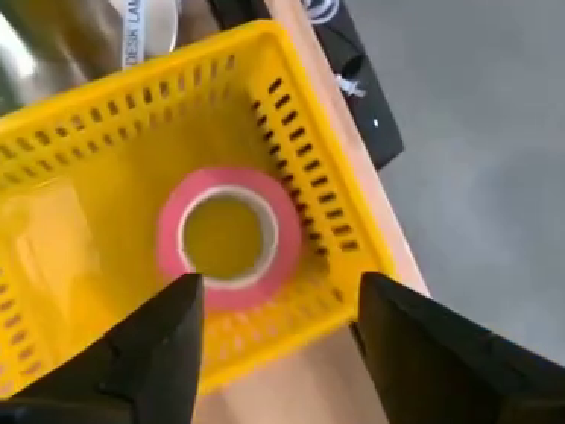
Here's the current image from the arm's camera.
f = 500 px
I want to point straight at the pink tape roll. In my camera view, up or down? Reply in plain English.
Answer:
Down in the wrist-cam view.
Report the distance the yellow basket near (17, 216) lies ahead of the fingertips along the gripper's heading. Give it in centimetres. Reply in plain English.
Answer:
10.2 cm forward.
How much further along its pointing direction must the tool tip go to reach the level of the pink tape roll (centimetres)? Reply in plain English.
Answer:
The pink tape roll: 7.8 cm.
what's the side-to-side gap from the fingers to the yellow basket
Give it in centimetres. Reply in plain English.
Answer:
10.9 cm to the left or so.
How far across, left or right, is the pink tape roll from the jaws (centimetres)? Reply in plain English.
Answer:
Roughly 1.2 cm to the left.
